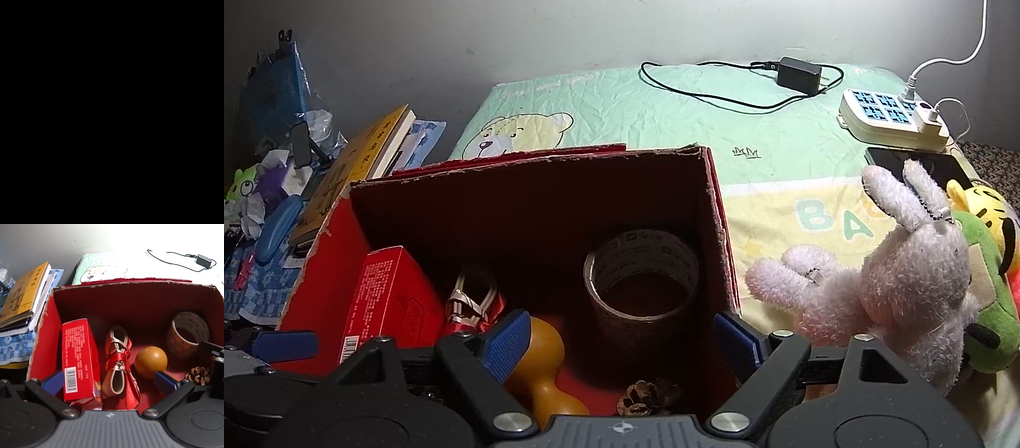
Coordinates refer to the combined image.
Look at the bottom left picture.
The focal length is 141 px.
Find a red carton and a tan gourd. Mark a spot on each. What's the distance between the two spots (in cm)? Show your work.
Red carton: at (78, 359), depth ~ 19.0 cm
Tan gourd: at (151, 362), depth ~ 20.8 cm
Offset across the image ~ 10.7 cm
Depth offset = 20.8 - 19.0 = 1.8 cm
Total distance = sqrt(offset across the image**2 + depth offset**2) = sqrt(10.7**2 + 1.8**2) = 10.9 cm
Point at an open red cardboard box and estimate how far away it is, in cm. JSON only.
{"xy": [45, 333], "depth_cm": 18.0}
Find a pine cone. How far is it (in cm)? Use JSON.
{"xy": [199, 375], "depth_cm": 20.3}
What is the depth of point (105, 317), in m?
0.27
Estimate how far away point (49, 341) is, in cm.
19.3
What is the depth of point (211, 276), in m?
0.41
